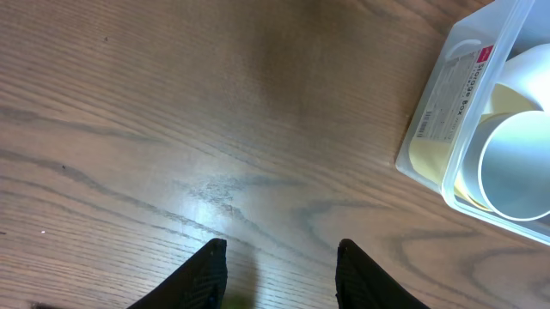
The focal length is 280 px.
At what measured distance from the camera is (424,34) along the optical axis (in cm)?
28.0

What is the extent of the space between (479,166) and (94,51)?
0.331 meters

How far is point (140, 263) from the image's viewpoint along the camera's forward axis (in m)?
0.290

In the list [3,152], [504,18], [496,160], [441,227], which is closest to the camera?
[504,18]

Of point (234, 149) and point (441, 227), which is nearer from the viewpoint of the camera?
point (234, 149)

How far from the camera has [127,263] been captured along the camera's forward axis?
28.8 centimetres

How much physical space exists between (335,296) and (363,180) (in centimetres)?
13.6

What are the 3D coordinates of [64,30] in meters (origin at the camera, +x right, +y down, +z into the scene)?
(-0.192, -0.115, 0.250)

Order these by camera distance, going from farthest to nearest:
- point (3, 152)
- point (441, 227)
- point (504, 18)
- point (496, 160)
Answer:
point (441, 227)
point (3, 152)
point (496, 160)
point (504, 18)

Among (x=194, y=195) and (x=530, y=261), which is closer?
(x=194, y=195)

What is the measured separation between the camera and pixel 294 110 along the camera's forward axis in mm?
280

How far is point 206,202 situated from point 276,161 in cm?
8.2

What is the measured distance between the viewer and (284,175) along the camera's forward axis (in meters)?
0.289

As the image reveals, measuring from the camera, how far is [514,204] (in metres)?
0.206

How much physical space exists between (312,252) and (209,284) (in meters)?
0.245

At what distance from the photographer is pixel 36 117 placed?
0.259 meters

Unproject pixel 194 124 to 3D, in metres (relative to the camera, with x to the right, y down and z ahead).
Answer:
(-0.080, -0.031, 0.273)

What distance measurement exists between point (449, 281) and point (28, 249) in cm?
45.8

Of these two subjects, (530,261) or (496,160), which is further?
(530,261)

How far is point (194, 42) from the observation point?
26.2 centimetres

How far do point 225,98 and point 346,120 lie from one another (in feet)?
0.406

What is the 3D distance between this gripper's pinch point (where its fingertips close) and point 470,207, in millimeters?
176

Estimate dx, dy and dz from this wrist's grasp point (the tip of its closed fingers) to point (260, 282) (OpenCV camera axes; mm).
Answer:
(-16, 104, 209)

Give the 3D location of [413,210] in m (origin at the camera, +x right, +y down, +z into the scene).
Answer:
(0.152, 0.059, 0.308)

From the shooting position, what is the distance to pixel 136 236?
11.21 inches

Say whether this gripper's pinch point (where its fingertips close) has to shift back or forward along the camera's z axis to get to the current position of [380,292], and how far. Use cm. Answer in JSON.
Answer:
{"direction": "back", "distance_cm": 3.5}

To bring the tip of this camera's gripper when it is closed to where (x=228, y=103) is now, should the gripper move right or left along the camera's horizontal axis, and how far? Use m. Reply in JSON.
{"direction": "left", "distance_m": 0.046}
